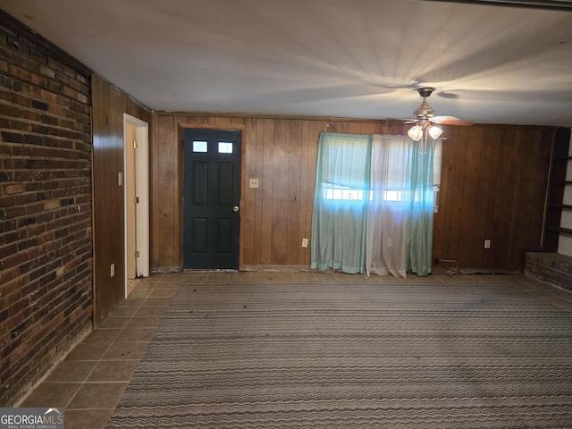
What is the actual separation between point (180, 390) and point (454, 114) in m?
4.09

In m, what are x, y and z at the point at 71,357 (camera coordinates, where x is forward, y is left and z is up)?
(2.60, 1.55, -1.03)

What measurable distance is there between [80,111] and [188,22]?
142cm

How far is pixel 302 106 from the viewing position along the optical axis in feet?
13.3

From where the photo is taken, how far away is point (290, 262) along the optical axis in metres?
5.00

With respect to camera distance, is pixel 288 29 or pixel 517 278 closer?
pixel 288 29

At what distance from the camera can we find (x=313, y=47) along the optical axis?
2.13 metres

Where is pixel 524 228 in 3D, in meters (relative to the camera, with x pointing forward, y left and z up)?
(5.16, -3.43, -0.20)

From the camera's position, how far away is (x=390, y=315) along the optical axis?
11.6ft

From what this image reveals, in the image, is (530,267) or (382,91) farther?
(530,267)

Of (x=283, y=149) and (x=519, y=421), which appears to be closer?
(x=519, y=421)

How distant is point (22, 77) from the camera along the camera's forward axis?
6.58 ft

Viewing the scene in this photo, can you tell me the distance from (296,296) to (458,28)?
2979mm

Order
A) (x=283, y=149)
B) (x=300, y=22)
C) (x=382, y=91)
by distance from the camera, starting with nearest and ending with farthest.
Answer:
(x=300, y=22)
(x=382, y=91)
(x=283, y=149)

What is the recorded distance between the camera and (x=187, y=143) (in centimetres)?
466

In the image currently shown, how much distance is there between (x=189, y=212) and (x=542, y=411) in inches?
159

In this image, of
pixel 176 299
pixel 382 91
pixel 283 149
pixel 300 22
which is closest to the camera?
pixel 300 22

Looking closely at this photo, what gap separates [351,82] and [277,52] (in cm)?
90

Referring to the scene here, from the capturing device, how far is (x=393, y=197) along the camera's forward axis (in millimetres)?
4836

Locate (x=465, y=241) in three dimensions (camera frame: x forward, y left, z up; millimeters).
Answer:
(5113, -2556, -389)

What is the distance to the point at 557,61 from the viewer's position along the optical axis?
2219 mm

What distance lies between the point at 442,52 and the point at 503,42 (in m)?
0.31

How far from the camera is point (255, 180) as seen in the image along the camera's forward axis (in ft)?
15.8
